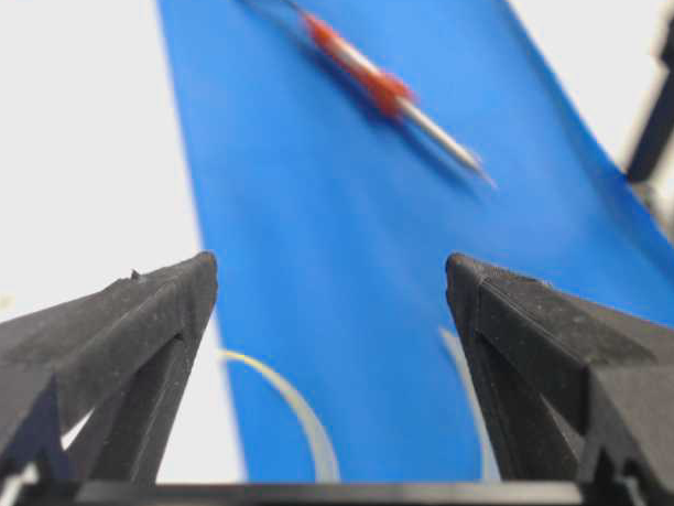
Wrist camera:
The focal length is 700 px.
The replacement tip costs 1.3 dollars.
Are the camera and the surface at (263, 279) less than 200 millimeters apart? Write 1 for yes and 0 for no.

0

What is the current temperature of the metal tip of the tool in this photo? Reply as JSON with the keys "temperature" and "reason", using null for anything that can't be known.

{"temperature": null, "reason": "A photo can't show how hot the tip is."}

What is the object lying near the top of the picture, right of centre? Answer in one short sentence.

It is a slim red and white tool with a pointed metal tip, which looks like a soldering iron.

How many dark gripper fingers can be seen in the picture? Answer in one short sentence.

There are two dark gripper fingers.

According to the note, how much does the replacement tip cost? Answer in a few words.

1.3 dollars

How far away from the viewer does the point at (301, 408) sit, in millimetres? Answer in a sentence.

The camera sees the point at (301, 408) at a depth of 369 millimeters.

